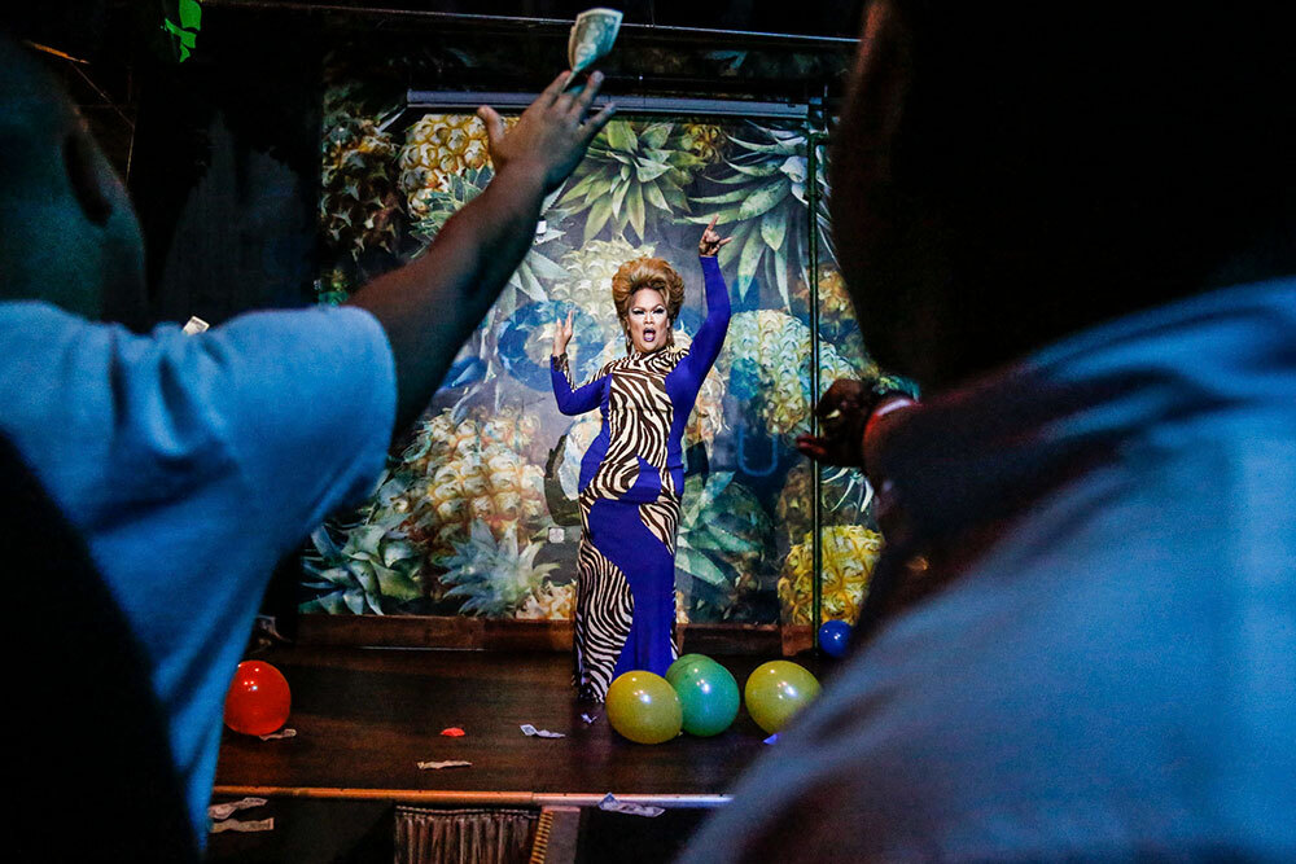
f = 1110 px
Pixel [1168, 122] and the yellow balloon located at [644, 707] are 3.1 metres apart.
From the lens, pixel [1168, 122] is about 1.4 metres away.
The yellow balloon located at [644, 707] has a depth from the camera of 4.1 metres.
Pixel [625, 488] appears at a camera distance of 4.9 metres.
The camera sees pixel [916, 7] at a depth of 1.5 metres.
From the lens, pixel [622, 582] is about 4.9 metres away.
